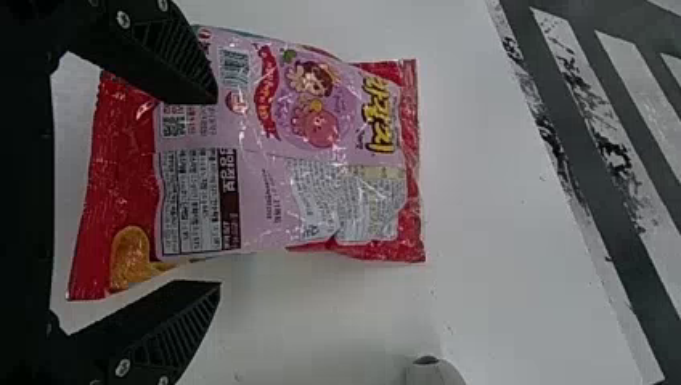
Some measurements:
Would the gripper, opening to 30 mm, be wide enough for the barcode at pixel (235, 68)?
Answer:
yes
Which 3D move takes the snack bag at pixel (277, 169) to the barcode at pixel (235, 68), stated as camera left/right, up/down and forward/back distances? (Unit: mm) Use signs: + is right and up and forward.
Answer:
[-25, 61, 0]
